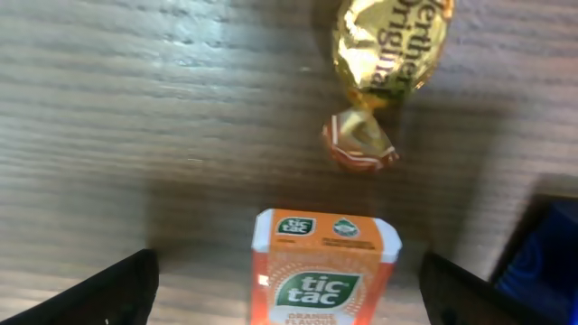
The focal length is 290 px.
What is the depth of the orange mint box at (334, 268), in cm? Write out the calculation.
Actual size ~ 3.8 cm
Opposite edges: (252, 266), (392, 270)
Apparent size = sqrt((392 - 252)**2 + (270 - 266)**2) = 140 px
Distance = focal length * actual size / apparent size = 290 * 3.8 / 140 = 7.9 cm
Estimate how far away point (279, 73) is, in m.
0.067
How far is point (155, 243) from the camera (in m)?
0.092
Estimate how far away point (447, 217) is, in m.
0.086
